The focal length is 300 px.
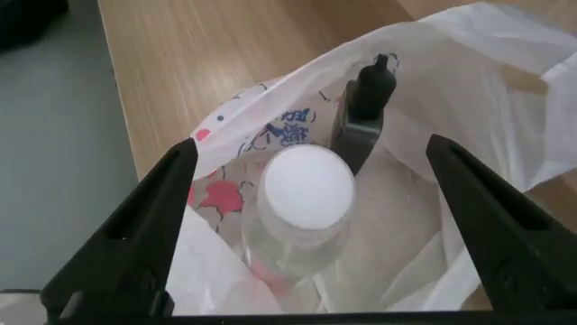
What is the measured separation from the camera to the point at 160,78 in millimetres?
362

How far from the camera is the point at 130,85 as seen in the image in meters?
0.353

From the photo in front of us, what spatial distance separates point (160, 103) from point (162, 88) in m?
0.022

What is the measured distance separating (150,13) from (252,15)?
0.477 ft

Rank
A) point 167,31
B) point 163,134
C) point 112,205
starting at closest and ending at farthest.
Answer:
point 163,134, point 167,31, point 112,205

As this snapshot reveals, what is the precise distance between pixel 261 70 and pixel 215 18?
120mm

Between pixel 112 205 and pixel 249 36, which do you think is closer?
pixel 249 36

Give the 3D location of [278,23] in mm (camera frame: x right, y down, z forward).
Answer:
(-15, -205, 432)

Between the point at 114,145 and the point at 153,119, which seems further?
the point at 114,145

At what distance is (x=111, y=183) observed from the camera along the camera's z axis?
0.966m

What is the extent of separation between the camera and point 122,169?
99.4 cm

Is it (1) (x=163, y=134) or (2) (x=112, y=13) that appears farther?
(2) (x=112, y=13)

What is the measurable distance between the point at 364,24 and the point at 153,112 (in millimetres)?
328

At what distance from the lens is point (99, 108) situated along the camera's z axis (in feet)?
3.598

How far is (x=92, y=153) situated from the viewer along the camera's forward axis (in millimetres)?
1011

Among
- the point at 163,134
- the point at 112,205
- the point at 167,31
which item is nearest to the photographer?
the point at 163,134

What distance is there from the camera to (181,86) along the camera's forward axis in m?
0.360

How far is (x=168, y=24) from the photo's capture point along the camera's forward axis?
0.407 meters

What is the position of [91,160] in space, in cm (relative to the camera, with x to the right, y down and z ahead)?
(-67.3, -0.7, 99.8)

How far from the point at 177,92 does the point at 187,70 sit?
37 millimetres

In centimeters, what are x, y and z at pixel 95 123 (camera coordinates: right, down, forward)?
(-70.6, -14.2, 106.6)

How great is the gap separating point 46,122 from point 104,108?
196 millimetres

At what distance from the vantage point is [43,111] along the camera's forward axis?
1074mm
